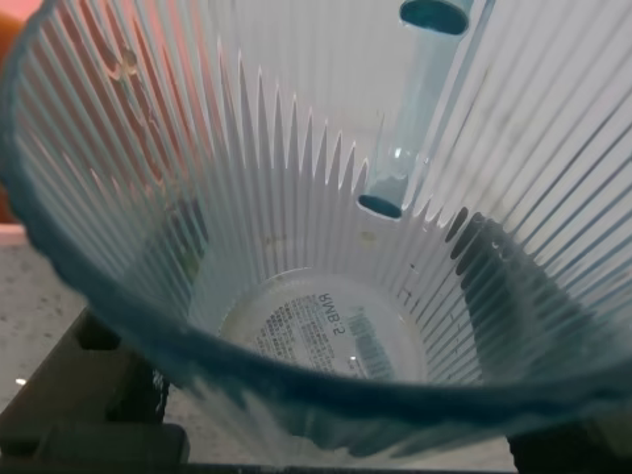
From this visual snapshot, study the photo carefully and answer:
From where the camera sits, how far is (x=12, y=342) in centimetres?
18.1

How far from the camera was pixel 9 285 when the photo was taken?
0.191 metres

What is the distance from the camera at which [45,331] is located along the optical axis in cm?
19.1

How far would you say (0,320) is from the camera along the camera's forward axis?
0.181 meters

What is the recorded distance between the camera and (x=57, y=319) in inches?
7.85
